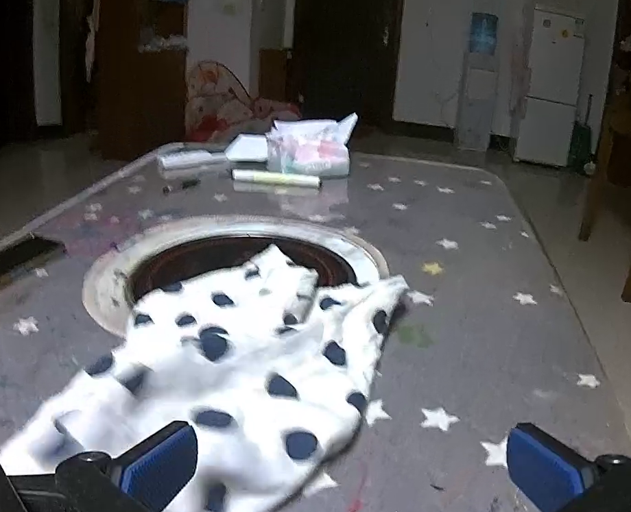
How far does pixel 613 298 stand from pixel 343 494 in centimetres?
215.3

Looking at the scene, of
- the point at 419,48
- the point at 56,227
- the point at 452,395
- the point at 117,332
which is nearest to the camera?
the point at 452,395

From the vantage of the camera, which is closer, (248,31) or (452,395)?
(452,395)

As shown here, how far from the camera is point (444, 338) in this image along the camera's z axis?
42.2 centimetres

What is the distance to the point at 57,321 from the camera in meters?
0.420

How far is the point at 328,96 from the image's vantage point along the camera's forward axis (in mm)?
4808

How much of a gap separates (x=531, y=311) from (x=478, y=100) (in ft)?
14.489

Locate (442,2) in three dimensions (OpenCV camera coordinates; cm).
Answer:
(113.5, -240.8, 425.6)

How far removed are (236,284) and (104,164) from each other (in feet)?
11.620

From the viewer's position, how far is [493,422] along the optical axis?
324 millimetres

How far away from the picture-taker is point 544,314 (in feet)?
1.528

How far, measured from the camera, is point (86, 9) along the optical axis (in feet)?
12.841

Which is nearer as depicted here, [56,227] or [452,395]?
[452,395]

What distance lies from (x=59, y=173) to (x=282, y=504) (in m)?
3.733

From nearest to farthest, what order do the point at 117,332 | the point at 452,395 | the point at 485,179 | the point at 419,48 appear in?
the point at 452,395
the point at 117,332
the point at 485,179
the point at 419,48

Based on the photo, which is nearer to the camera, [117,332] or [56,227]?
[117,332]

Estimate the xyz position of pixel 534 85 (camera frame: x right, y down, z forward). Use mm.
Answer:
(1853, -1514, 3936)

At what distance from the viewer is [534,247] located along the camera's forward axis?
63.2 centimetres

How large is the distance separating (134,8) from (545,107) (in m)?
3.427

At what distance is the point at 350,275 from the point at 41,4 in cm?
499.8

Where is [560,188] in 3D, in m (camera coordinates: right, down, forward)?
(1.884, -0.555, 3.605)

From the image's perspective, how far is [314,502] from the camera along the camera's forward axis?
0.858 feet

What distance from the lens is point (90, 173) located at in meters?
3.323
